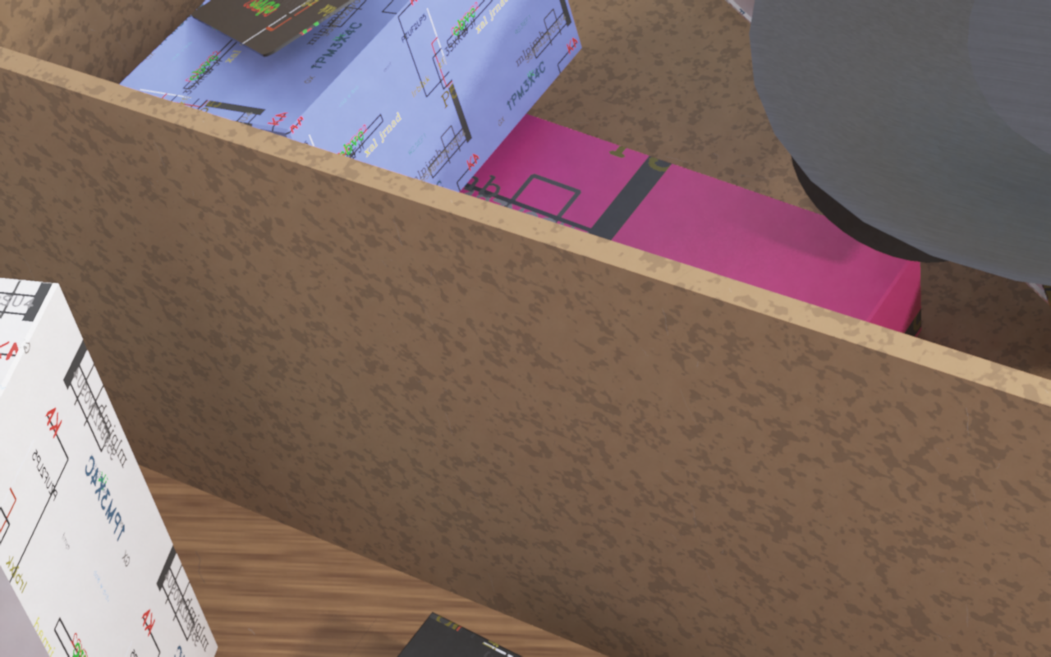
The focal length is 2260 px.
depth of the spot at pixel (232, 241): 57 cm.
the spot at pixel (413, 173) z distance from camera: 66 cm.
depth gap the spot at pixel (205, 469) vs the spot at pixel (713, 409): 16 cm.
